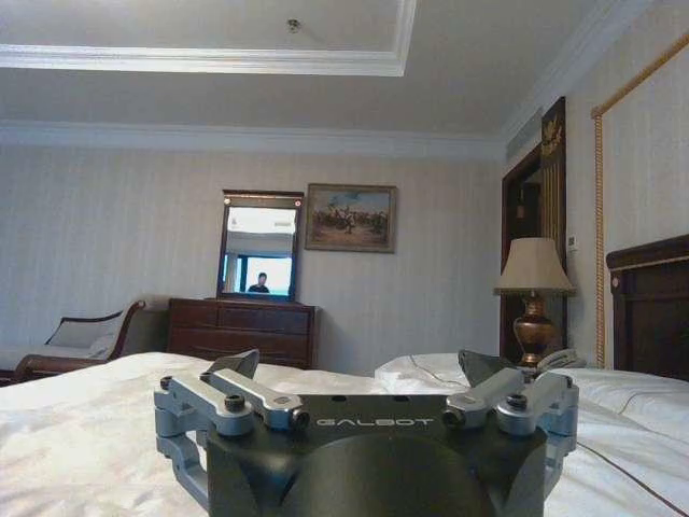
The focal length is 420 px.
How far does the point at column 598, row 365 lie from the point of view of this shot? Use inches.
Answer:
From the lens, the point at column 598, row 365 is about 79.8 inches away.
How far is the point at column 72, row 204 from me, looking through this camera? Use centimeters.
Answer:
The estimated depth of the point at column 72, row 204 from the camera is 389.0 centimeters.
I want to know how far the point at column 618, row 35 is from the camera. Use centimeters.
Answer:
The distance from the camera to the point at column 618, row 35 is 205.2 centimeters.
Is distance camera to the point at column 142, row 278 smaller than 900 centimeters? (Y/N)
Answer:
Y.
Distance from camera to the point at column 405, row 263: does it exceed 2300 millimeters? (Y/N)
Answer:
Y.
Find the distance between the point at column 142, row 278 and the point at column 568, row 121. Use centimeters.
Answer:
The actual distance between the point at column 142, row 278 and the point at column 568, row 121 is close to 354.1 centimeters.
